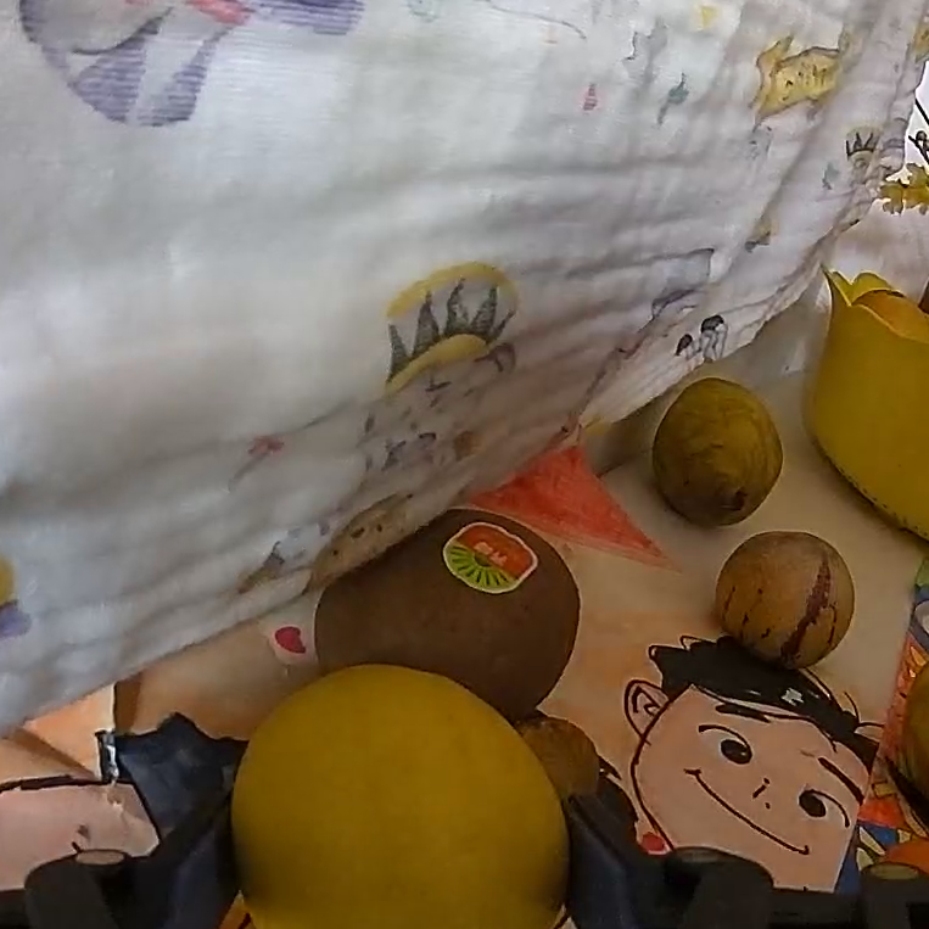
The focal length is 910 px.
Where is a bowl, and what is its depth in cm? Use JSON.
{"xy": [907, 421], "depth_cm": 38.6}
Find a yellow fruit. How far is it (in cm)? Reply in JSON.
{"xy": [399, 828], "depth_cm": 12.0}
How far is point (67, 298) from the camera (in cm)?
7.7
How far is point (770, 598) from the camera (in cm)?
27.1
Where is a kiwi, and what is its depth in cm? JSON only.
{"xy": [474, 603], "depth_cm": 18.3}
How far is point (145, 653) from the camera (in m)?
0.127
